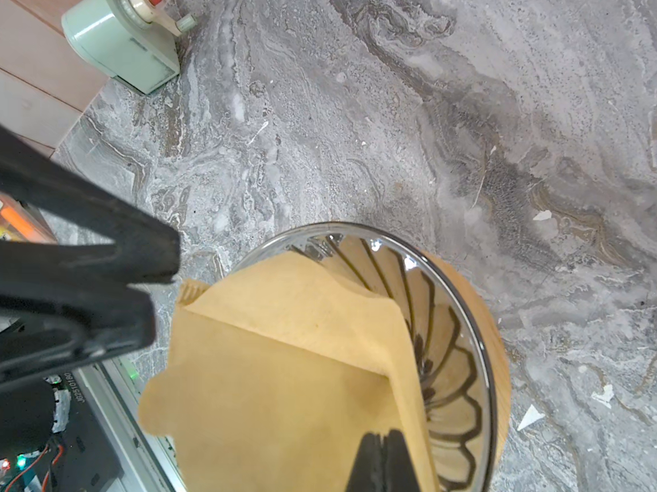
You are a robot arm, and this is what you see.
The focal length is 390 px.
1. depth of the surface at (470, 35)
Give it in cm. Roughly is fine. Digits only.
31
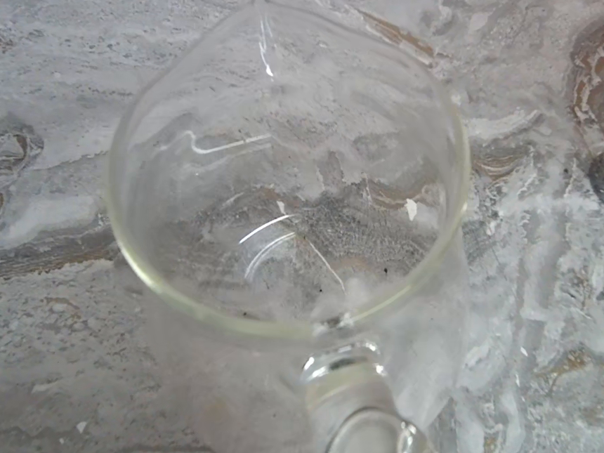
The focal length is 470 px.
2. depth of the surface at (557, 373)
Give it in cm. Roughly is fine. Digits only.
19
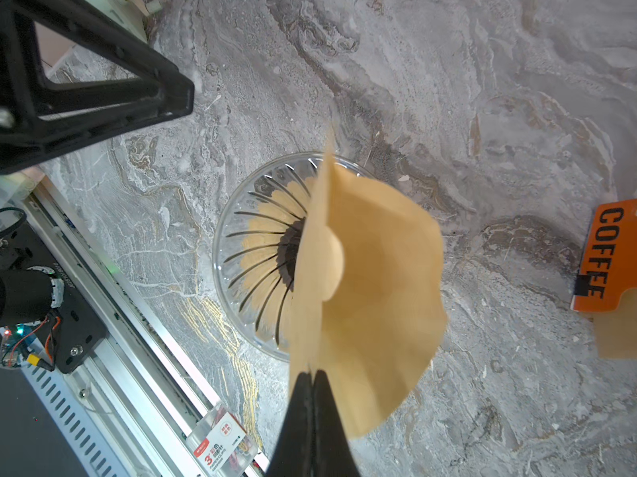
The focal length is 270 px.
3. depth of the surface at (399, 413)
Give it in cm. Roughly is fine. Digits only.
30
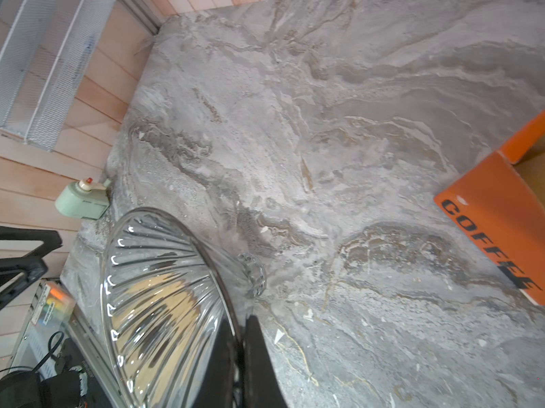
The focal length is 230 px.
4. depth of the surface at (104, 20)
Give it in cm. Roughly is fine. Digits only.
41
